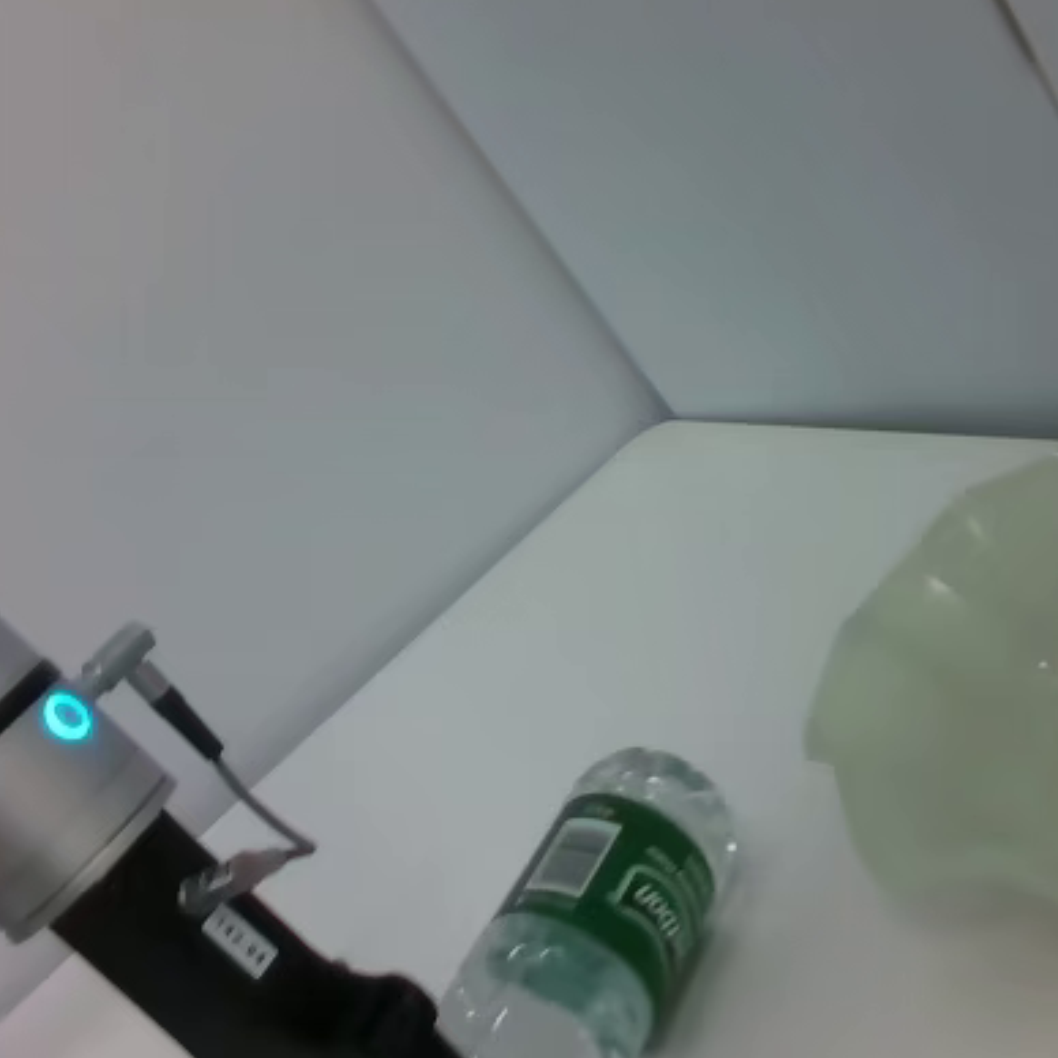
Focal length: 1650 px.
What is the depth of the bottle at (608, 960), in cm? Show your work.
Actual size ≈ 5.9 cm
Opposite edges: (509, 899), (673, 1001)
Size in the image = sqrt((673 - 509)^2 + (1001 - 899)^2) = 193 px
Depth = focal length * actual size / size in the image = 1650 * 5.9 / 193 = 50.4 cm
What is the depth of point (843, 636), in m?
0.539
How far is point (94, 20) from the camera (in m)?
0.828
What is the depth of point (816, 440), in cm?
82.7
